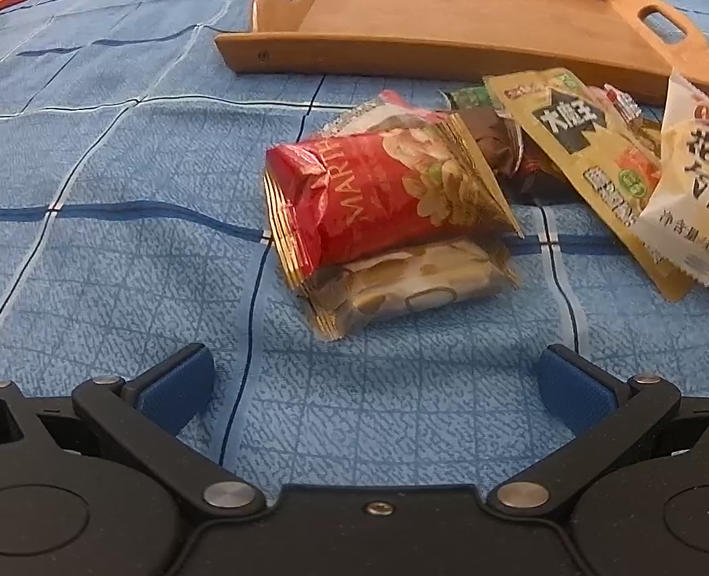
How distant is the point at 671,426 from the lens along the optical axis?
79mm

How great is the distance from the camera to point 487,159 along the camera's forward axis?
19.4 cm

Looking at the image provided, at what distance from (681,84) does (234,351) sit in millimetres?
233

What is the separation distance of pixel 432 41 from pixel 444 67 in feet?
0.059

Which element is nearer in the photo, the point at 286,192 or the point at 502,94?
the point at 286,192

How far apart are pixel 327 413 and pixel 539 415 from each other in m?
0.063

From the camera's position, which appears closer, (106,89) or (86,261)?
(86,261)

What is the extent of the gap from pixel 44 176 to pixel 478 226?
8.18 inches

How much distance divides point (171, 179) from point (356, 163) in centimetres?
9.5

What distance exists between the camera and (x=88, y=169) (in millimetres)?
212

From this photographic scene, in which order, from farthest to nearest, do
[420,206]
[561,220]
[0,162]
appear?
[0,162] → [561,220] → [420,206]

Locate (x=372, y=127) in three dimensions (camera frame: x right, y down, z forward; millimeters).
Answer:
(7, -66, 199)

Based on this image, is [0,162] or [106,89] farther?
[106,89]

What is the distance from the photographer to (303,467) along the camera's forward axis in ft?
0.439

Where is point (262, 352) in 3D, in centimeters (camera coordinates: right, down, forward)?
(-2.9, 2.0, 15.4)

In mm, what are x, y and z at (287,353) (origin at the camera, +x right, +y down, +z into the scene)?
(-21, 20, 153)

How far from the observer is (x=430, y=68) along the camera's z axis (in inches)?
10.74

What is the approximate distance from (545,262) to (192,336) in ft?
0.417

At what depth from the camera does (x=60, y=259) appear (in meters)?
0.177

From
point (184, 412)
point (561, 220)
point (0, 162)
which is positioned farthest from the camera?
point (0, 162)

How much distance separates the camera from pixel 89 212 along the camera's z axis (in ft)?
0.630

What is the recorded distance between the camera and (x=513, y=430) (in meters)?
0.138

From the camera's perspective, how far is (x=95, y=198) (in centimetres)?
19.8
